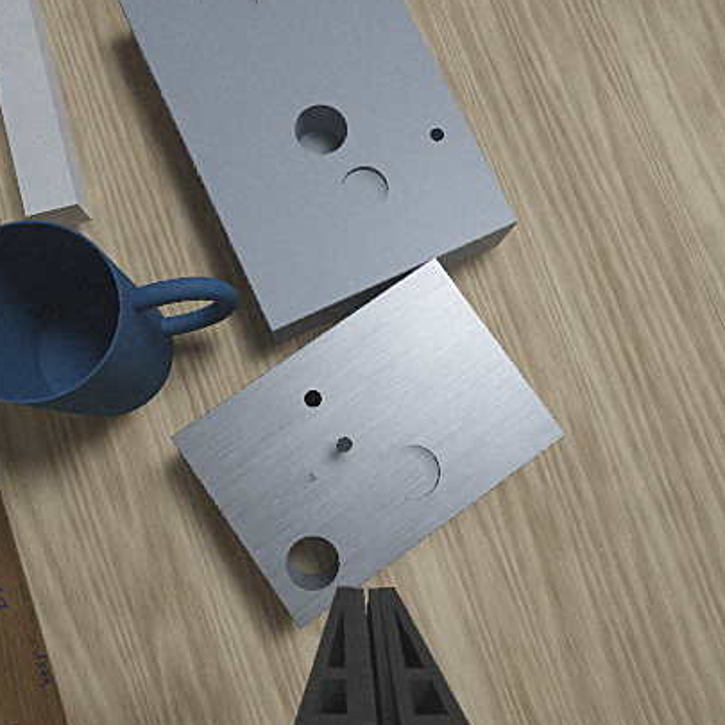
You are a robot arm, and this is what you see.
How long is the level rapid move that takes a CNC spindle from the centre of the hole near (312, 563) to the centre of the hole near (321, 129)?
21.6 cm.
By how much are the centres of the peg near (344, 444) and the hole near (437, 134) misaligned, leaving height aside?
16.7 cm.
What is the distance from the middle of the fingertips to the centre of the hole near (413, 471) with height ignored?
4.6 cm.
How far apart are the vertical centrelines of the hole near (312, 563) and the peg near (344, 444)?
5.6 cm.
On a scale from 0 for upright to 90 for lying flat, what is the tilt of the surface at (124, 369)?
1 deg.
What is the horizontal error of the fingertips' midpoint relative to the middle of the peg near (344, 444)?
4.4 cm.
